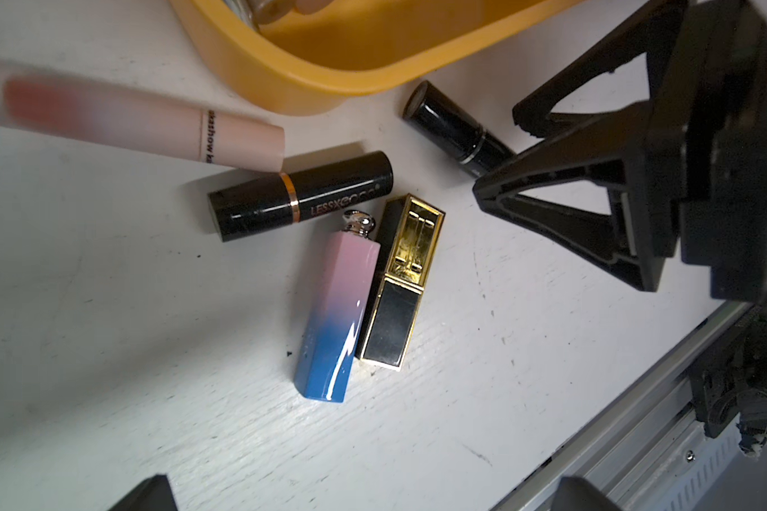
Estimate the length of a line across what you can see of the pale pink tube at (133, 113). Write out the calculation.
True size ≈ 1.9 cm
Endpoints: (127, 148), (138, 91)
Apparent size = √((138 − 127)² + (148 − 91)²) = 58 px
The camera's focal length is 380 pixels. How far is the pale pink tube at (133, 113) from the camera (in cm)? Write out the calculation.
Distance from the camera = focal length × true size ÷ apparent size = 380 × 1.9 ÷ 58 = 12.4 cm
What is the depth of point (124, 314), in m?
0.15
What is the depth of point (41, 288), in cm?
13.5
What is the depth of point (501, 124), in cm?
22.1
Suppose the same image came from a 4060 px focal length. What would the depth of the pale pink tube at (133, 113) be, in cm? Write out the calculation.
Distance from the camera = focal length × true size ÷ apparent size = 4060 × 1.9 ÷ 58 = 133.0 cm
